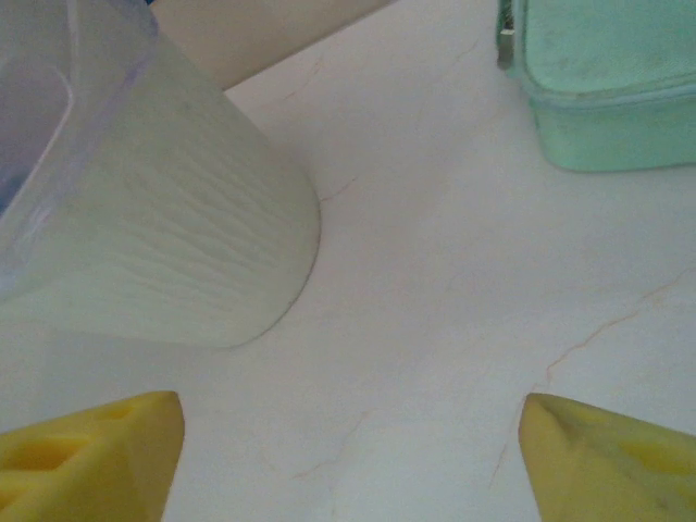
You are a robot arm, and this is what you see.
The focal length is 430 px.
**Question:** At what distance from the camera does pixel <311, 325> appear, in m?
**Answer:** 0.391 m or so.

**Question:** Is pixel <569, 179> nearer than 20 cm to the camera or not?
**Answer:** Nope

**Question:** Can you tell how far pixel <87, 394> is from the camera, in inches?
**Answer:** Roughly 20.7 in from the viewpoint.

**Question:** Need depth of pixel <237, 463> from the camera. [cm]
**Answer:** I'd estimate 38.2 cm.

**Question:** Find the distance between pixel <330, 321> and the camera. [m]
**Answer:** Maybe 0.382 m.

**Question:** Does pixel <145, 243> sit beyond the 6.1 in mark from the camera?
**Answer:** Yep

